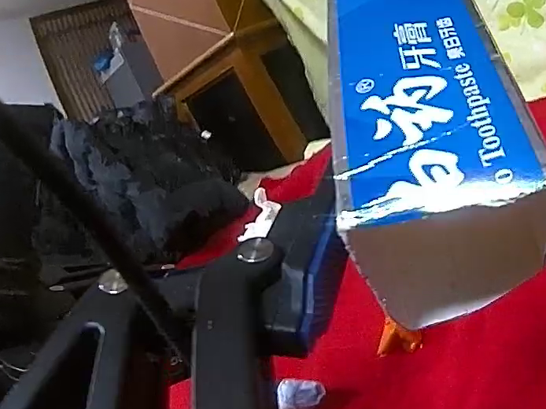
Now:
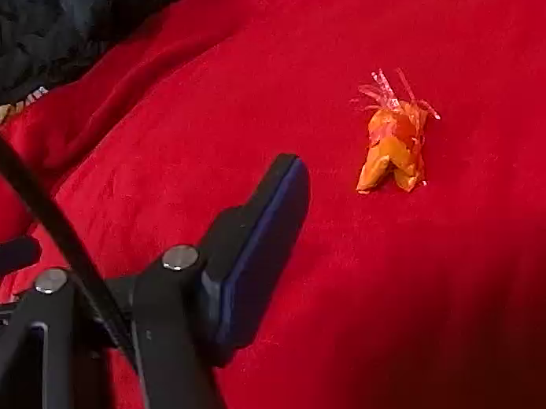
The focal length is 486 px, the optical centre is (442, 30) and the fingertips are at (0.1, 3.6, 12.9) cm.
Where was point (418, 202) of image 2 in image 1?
[420, 359]
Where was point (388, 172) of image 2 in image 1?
[396, 341]
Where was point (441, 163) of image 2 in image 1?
[435, 334]
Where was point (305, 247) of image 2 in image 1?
[340, 392]
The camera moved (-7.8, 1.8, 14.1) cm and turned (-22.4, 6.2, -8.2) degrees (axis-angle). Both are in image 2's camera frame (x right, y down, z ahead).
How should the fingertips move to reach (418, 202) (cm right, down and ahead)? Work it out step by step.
Same point in image 1: (420, 359)
Lens distortion: too large to triangulate
Depth ~ 27.8 cm
Right of the camera ~ -1.4 cm
Down from the camera ~ 10.3 cm
Offset = (right, down, depth) - fingertips = (-1.4, 10.3, 27.8) - (0.1, 3.6, 12.9) = (-1.5, 6.7, 14.9) cm
Would closing now pinch that exact spot? no
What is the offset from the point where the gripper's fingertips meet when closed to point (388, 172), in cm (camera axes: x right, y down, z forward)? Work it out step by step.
Same point in image 1: (396, 341)
Lens distortion: too large to triangulate
Depth ~ 30.0 cm
Right of the camera ~ -3.5 cm
Down from the camera ~ 9.1 cm
Offset = (right, down, depth) - fingertips = (-3.5, 9.1, 30.0) - (0.1, 3.6, 12.9) = (-3.6, 5.5, 17.1) cm
Would closing now pinch that exact spot? no
